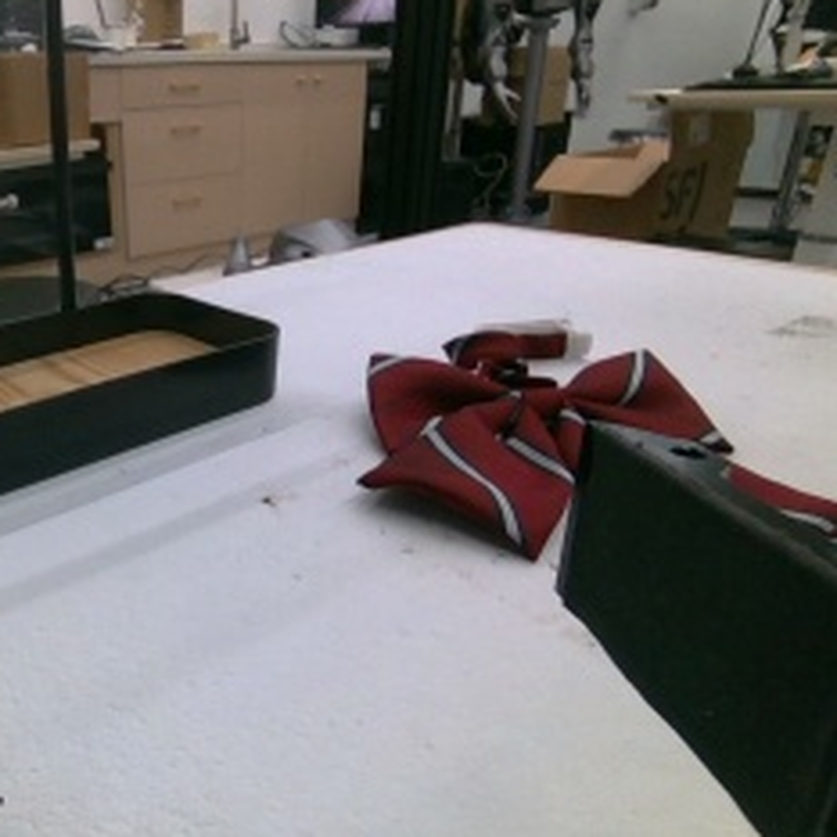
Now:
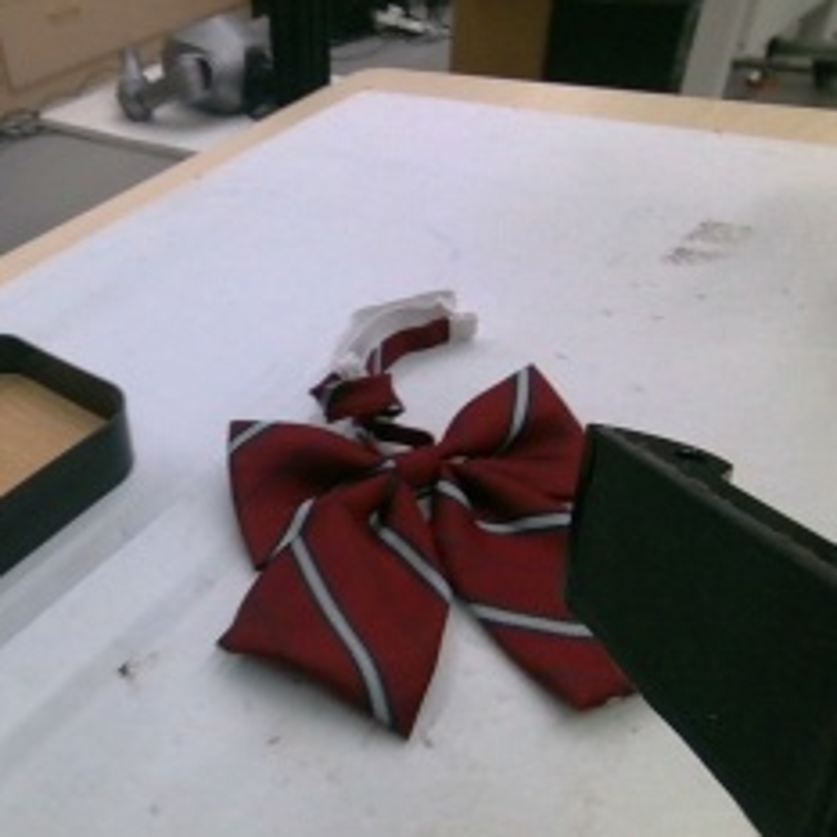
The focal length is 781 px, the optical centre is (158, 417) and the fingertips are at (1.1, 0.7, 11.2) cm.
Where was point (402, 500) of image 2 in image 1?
[528, 418]
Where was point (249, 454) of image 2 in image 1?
[387, 377]
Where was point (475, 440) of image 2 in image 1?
[597, 389]
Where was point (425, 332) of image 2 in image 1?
[544, 342]
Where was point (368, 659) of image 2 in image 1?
[504, 499]
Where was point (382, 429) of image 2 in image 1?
[507, 379]
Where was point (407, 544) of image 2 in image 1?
[532, 448]
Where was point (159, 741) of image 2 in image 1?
[301, 541]
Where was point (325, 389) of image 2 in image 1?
[455, 345]
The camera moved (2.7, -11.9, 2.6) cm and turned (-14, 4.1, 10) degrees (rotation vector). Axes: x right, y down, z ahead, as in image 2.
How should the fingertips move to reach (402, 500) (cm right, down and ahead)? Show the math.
Same point in image 1: (528, 418)
Lens distortion: small
Corrected for the turn = (528, 418) rotated by (14, -4.1, -10) degrees = (453, 166)
Shift in y = 166 - 500 = -334 px
Pixels from centre = 166 - 417 = -251 px
Depth = (focal length × move down - pixels from centre × move ahead) / shift = (781 × (-11.9) - (-251) × 2.6) / (-334) = (-9293.9 - (-652.6)) / (-334) = -8641.3 / (-334) = 25.9 cm
Right of the camera = (x - centre x) × depth / focal length = (402 - 158) × 25.9 / 781 = 8.1 cm
Down from the camera = (y - centre y) × depth / focal length = (500 - 417) × 25.9 / 781 = 2.8 cm
Offset = (right, down, depth) - fingertips = (8.1, 2.8, 25.9) - (1.1, 0.7, 11.2) = (7.0, 2.1, 14.7) cm
Would the fingertips close on that exact spot? no
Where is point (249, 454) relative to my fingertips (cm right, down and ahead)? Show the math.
Same point in image 1: (387, 377)
Lens distortion: small
Corrected for the turn = (387, 377) rotated by (14, -4.1, -10) degrees = (310, 146)
Shift in y = 146 - 454 = -308 px
Pixels from centre = 146 - 417 = -271 px
Depth = (focal length × move down - pixels from centre × move ahead) / shift = (781 × (-11.9) - (-271) × 2.6) / (-308) = (-9293.9 - (-704.6)) / (-308) = -8589.3 / (-308) = 27.9 cm
Right of the camera = (x - centre x) × depth / focal length = (249 - 158) × 27.9 / 781 = 3.3 cm
Down from the camera = (y - centre y) × depth / focal length = (454 - 417) × 27.9 / 781 = 1.3 cm
Offset = (right, down, depth) - fingertips = (3.3, 1.3, 27.9) - (1.1, 0.7, 11.2) = (2.2, 0.6, 16.7) cm
Would the fingertips close on that exact spot? no
